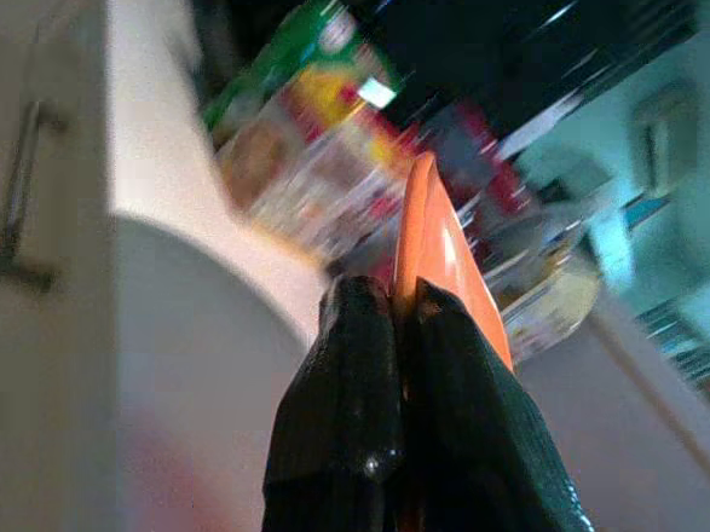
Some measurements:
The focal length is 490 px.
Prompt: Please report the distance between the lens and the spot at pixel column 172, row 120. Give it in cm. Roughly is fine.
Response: Maybe 41 cm.

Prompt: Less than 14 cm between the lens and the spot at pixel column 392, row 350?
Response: yep

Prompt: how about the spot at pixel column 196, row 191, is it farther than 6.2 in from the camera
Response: yep

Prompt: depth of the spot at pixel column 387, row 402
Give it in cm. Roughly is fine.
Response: Roughly 6 cm from the viewpoint.

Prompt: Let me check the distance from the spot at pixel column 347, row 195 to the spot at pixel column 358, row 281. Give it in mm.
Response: Looks like 343 mm.

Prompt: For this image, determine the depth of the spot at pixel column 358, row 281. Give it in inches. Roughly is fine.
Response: Estimated at 3 in.

